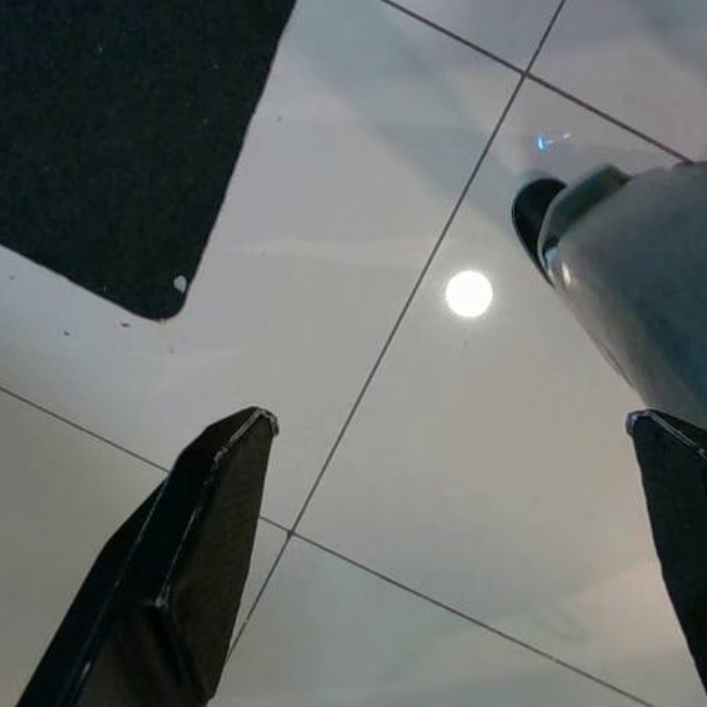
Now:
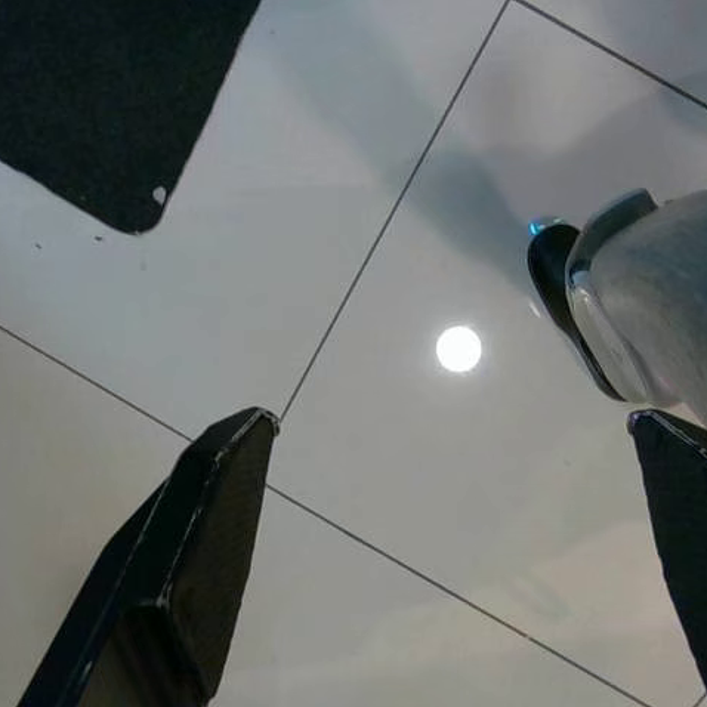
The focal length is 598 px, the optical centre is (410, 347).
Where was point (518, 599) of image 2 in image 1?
[544, 629]
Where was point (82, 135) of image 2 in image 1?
[97, 227]
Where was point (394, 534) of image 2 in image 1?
[427, 578]
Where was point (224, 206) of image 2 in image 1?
[244, 292]
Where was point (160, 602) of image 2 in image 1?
on the gripper
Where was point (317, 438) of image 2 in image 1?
[350, 498]
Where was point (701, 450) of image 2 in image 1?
on the gripper
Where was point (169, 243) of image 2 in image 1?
[194, 328]
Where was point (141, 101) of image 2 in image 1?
[152, 193]
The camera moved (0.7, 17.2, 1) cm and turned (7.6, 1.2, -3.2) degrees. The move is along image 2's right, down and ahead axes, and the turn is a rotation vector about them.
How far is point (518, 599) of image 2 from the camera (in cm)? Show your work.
Same point in image 1: (544, 629)
Lens distortion: small
With the camera's turn undone = (544, 629) rotated by (-7.6, -1.2, 3.2) degrees = (521, 739)
Parallax in y = 739 - 599 = 140 px
Pixels from centre = 739 - 347 = 392 px
Depth = (focal length × move down - pixels from centre × move ahead) / parallax = (598 × 17.2 - 392 × 1) / 140 = (10285.6 - 392) / 140 = 9893.6 / 140 = 70.7 cm
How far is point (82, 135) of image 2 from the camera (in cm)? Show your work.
Same point in image 1: (97, 227)
Lens distortion: small
With the camera's turn undone = (97, 227) rotated by (-7.6, -1.2, 3.2) degrees = (92, 290)
Parallax in y = 290 - 135 = 155 px
Pixels from centre = 290 - 347 = -57 px
Depth = (focal length × move down - pixels from centre × move ahead) / parallax = (598 × 17.2 - (-57) × 1) / 155 = (10285.6 - (-57)) / 155 = 10342.6 / 155 = 66.7 cm
